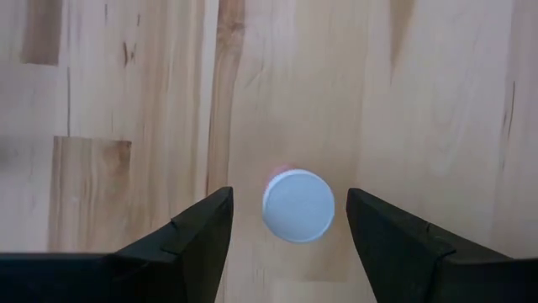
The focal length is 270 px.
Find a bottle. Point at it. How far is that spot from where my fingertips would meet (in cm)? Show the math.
Where the fingertips would meet: at (296, 201), depth ≈ 11.0 cm
Bottle: at (298, 206), depth ≈ 9.9 cm
Ahead = object depth - fingertip depth = 9.9 - 11.0 = -1.1 cm
Right of the fingertips ≈ 0.0 cm
Down from the fingertips ≈ 0.0 cm
Distance = √(ahead² + right² + down²) = √((-1.1)² + 0.0² + 0.0²) = 1.1 cm
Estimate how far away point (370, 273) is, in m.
0.09
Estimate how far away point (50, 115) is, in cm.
15.3
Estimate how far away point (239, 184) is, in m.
0.16
